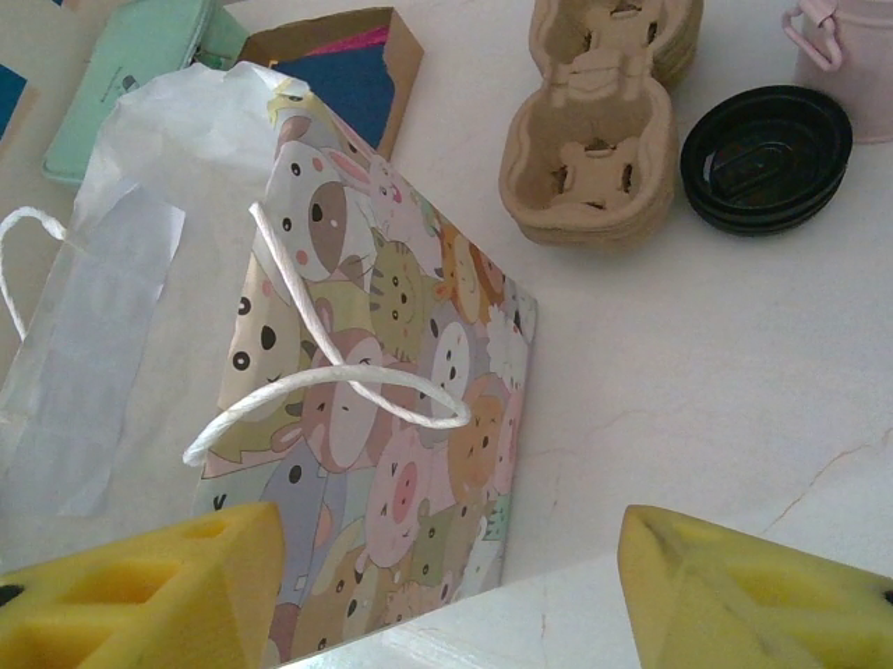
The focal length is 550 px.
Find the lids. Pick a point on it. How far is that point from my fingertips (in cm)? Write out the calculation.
Where the fingertips would meet: at (451, 530), depth ≈ 9.4 cm
Lids: at (766, 152), depth ≈ 34.3 cm
Forward = object depth - fingertip depth = 34.3 - 9.4 = 24.9 cm
Right of the fingertips ≈ 20.2 cm
Down from the fingertips ≈ -14.9 cm
Total distance = √(forward² + right² + down²) = √(24.9² + 20.2² + (-14.9)²) = 35.4 cm
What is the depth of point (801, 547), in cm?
30.1
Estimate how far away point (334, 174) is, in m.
0.205
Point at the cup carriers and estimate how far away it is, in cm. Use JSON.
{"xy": [600, 126], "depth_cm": 36.9}
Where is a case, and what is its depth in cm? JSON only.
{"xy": [126, 78], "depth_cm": 64.9}
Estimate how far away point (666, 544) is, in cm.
7.6
